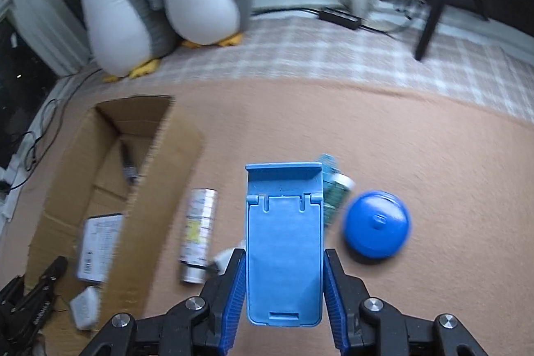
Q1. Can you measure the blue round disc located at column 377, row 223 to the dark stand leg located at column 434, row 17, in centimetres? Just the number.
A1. 23.9

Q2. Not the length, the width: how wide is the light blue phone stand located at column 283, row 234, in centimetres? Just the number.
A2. 3.5

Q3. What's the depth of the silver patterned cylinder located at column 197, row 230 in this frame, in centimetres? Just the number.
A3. 20.3

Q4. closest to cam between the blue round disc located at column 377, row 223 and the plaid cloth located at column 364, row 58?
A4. blue round disc

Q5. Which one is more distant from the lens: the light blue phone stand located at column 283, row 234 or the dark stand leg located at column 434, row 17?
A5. dark stand leg

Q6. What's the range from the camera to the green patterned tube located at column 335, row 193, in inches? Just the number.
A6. 7.3

